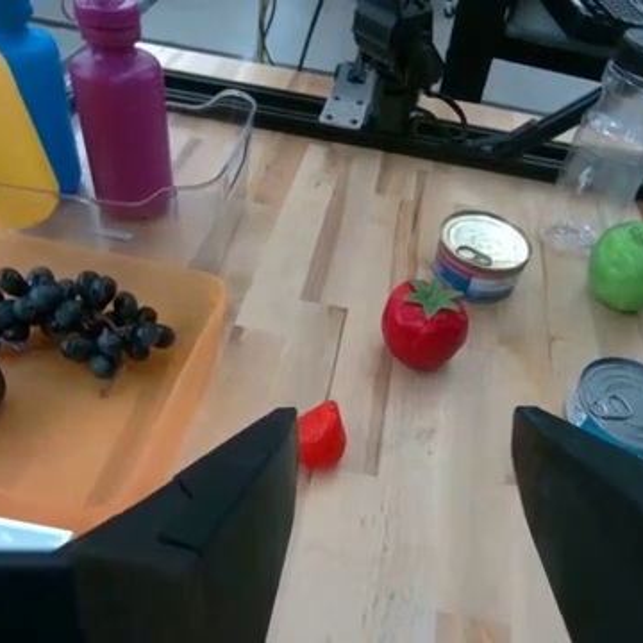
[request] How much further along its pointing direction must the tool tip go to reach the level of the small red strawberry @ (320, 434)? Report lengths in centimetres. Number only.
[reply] 23
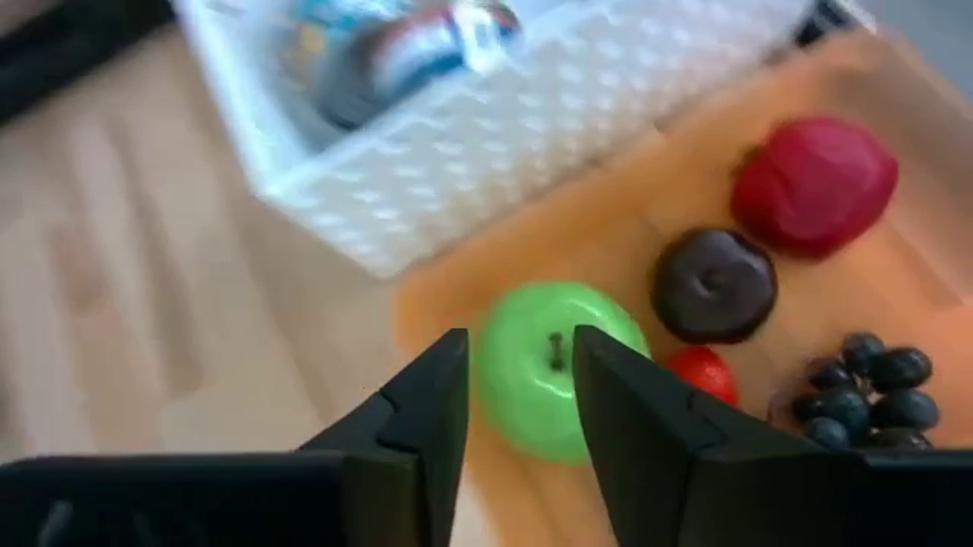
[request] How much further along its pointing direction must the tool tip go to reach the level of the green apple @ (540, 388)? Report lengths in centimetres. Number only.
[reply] 7
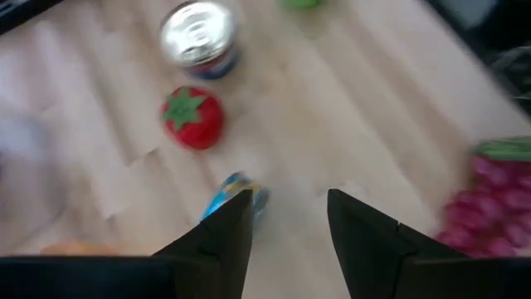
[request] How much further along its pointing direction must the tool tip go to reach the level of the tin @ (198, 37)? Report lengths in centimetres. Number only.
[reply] 22
